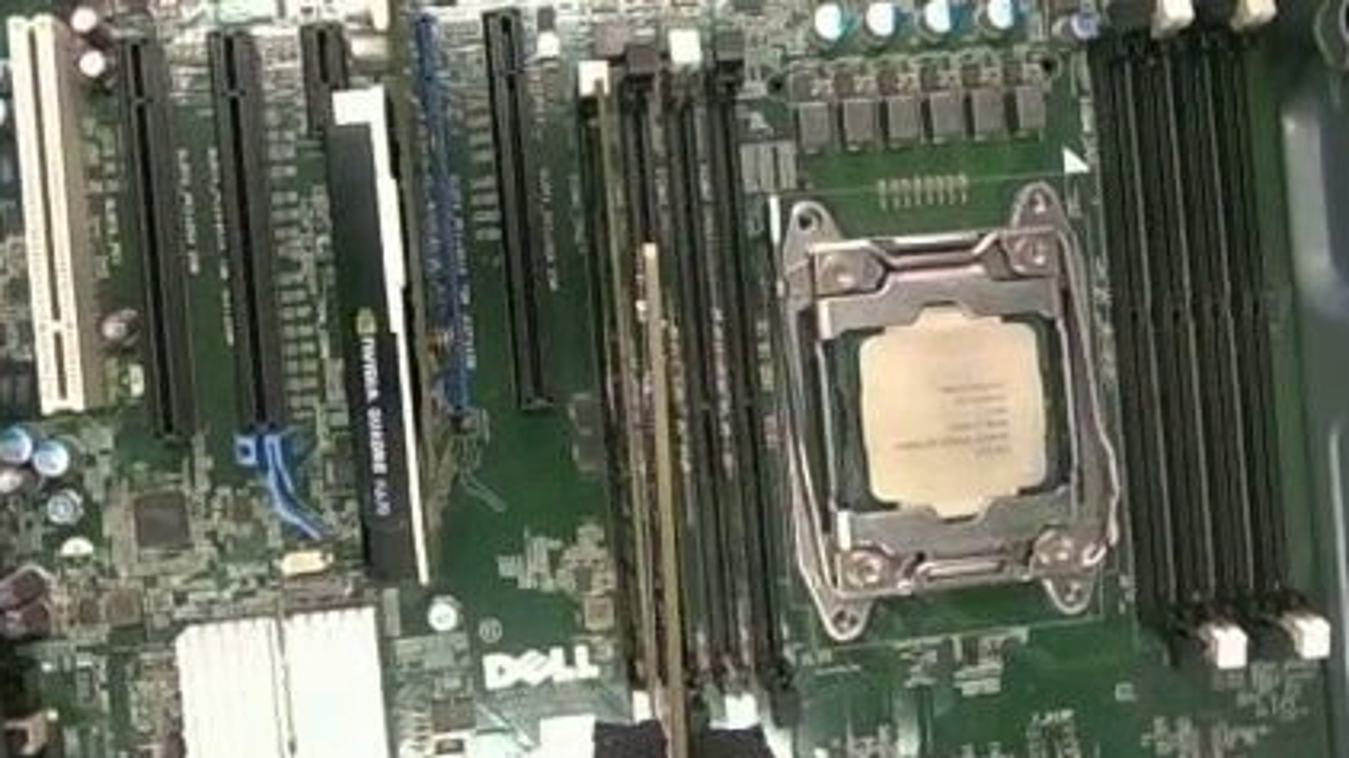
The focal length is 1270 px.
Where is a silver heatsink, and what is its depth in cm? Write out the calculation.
Location: (289, 714)
Opposite edges: (183, 725), (383, 705)
Apparent size = √((383 - 183)² + (725 - 705)²) = 201 px
Physical size ≈ 4.4 cm
Distance from the camera = focal length × physical size / apparent size = 1270 × 4.4 / 201 = 27.8 cm
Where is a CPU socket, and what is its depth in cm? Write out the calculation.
Location: (954, 414)
Opposite edges: (928, 239), (961, 586)
Apparent size = √((961 - 928)² + (586 - 239)²) = 349 px
Physical size ≈ 8.2 cm
Distance from the camera = focal length × physical size / apparent size = 1270 × 8.2 / 349 = 29.8 cm
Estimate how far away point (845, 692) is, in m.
0.299
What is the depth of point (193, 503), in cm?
28.7
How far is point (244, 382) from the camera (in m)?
0.283
